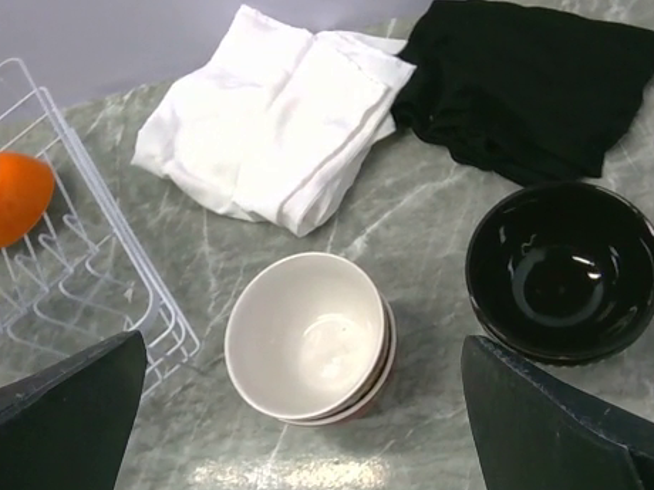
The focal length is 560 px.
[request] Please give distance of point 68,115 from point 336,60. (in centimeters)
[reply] 37.7 centimetres
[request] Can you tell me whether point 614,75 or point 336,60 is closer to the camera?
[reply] point 614,75
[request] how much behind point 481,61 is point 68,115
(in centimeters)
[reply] 21.5 centimetres
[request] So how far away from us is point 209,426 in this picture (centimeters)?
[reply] 44.8 centimetres
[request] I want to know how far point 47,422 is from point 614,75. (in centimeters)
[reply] 49.5 centimetres
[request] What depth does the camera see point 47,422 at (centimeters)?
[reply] 9.7 centimetres
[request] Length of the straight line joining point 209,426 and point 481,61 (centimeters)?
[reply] 39.1 centimetres
